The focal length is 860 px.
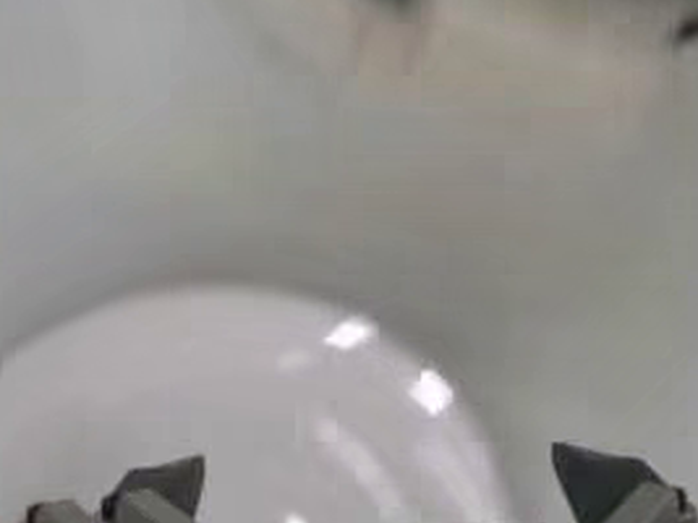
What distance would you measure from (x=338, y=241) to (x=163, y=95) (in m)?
0.116

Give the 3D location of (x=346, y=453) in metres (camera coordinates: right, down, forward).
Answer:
(-0.001, 0.098, 0.439)

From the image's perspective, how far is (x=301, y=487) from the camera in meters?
0.436

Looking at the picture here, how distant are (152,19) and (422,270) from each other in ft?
0.619

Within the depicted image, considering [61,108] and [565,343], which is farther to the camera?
[565,343]

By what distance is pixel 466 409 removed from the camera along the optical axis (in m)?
0.464

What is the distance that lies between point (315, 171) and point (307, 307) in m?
0.071

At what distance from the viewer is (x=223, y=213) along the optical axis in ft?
1.435

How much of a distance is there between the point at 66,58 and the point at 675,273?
352 mm

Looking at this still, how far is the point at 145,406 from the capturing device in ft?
1.364

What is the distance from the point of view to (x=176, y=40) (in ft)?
1.425

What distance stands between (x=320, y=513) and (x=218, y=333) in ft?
0.352

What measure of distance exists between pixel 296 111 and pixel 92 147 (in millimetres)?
104

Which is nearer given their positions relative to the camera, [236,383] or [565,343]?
[236,383]

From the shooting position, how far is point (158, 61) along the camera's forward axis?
43.2cm

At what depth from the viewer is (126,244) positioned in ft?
1.397

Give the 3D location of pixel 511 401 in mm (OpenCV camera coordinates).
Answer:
(88, 76, 471)

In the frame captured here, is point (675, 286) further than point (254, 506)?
Yes

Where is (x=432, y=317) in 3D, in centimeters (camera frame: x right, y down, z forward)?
(4.5, 3.0, 46.2)

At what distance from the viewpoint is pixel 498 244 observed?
1.549ft

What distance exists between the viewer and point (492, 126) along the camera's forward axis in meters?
0.472
